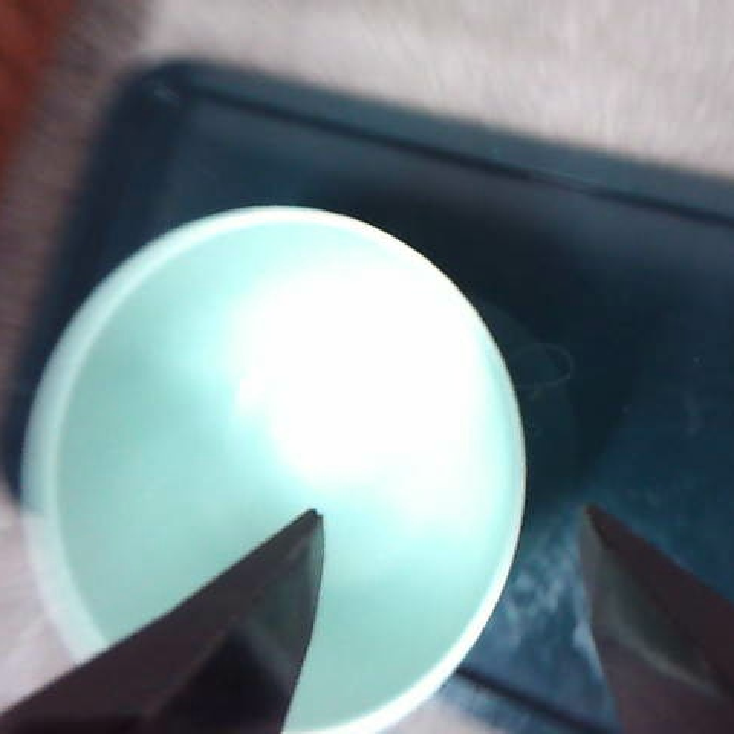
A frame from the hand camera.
How far across, left or right, is the teal bowl seen at (x=276, y=461) from the jaws, in centimetres? No need to be exact. Say it as you would aloud.
Answer:
five centimetres left
How far is the teal bowl seen at (x=276, y=461) beyond where the jaws currently end, along the gripper axis, in centimetres? No need to be exact. Say it as you would aloud.
Answer:
eight centimetres
